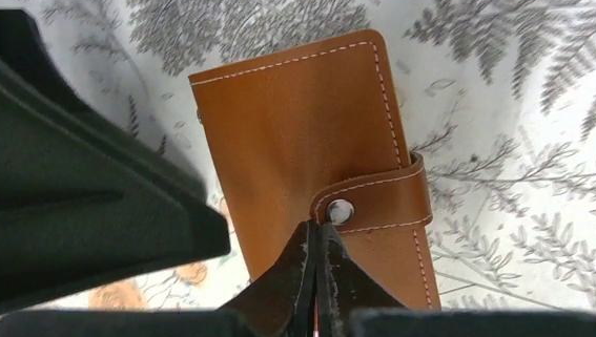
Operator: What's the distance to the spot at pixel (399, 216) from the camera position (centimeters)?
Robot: around 14 cm
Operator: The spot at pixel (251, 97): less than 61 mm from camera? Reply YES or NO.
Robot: NO
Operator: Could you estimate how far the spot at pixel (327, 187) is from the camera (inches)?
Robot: around 6 in
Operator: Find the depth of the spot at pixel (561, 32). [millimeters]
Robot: around 172 mm
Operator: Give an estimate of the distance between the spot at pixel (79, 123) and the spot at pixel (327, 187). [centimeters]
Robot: around 7 cm
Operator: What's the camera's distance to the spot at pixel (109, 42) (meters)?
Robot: around 0.24 m
